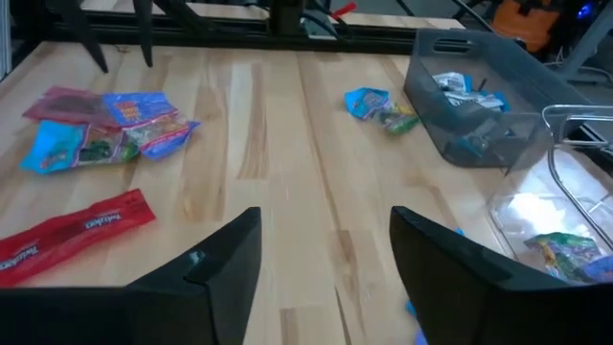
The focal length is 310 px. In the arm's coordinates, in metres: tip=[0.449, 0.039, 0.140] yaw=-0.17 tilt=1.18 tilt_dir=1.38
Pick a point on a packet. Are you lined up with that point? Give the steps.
Packet: at (34, 249)
Going straight down, the gripper lands: below the picture
Offset right in the picture ≈ -0.203 m
Offset up in the picture ≈ 0.059 m
Picture right, in the arm's axes = (cos(yaw), sin(yaw)) = (cos(-0.17), sin(-0.17)) = (0.986, -0.169)
Picture up, in the arm's axes = (-sin(yaw), cos(yaw)) = (0.169, 0.986)
Move = offset right × picture right + offset up × picture up = -0.203 × (0.986, -0.169) + 0.059 × (0.169, 0.986) = (-0.190, 0.092) m
Target = tip + move = (0.449, 0.039) + (-0.190, 0.092) = (0.259, 0.131) m
Distance to move = √((-0.190)² + 0.092²) = 0.211 m
Lined up (within 0.02 m)? 0.211 ≥ 0.02, so no
